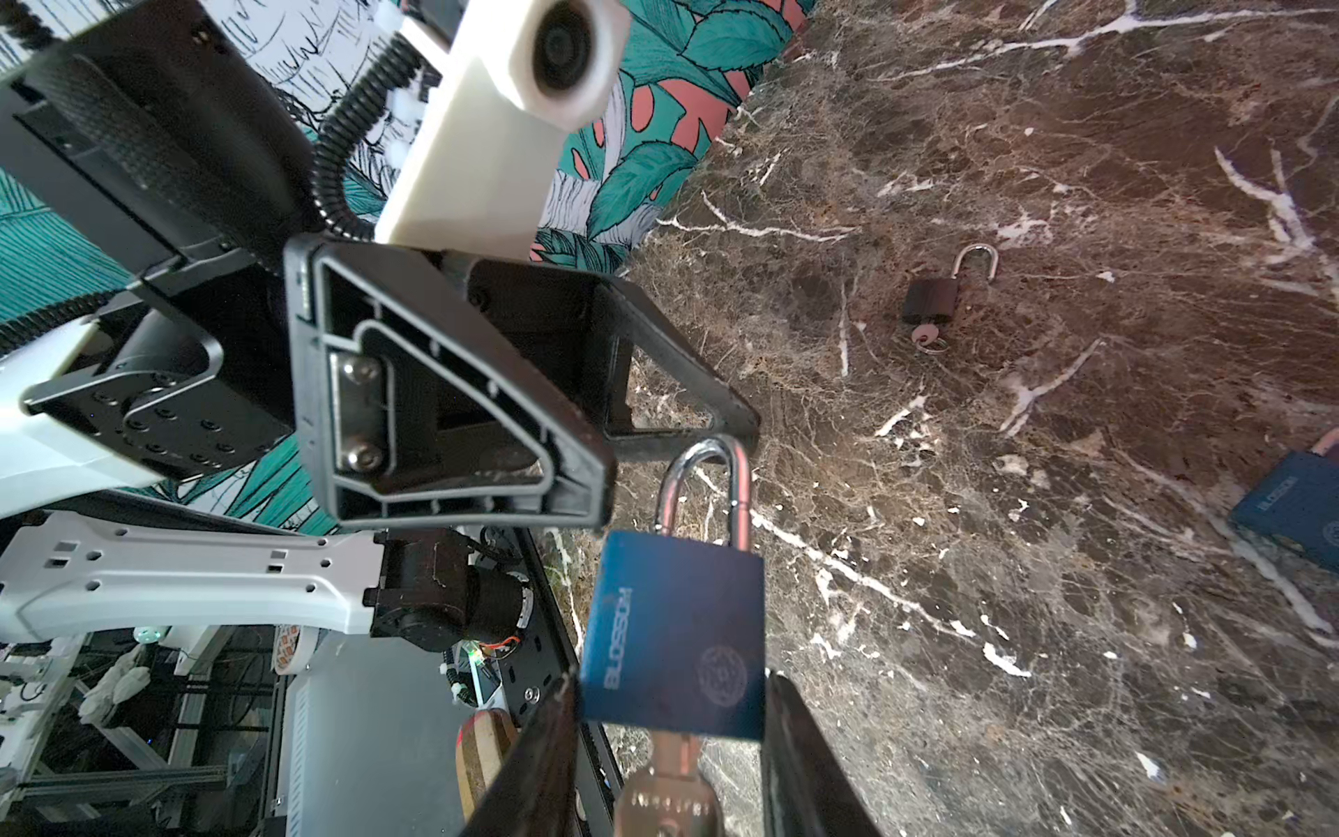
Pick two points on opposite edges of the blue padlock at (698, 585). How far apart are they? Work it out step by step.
Physical size ≈ 3.5 cm
Edges: (597, 582), (763, 588)
Apparent size = √((763 - 597)² + (588 - 582)²) = 166 px
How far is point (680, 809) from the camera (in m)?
0.082
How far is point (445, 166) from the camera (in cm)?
12.5
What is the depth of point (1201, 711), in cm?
20.0
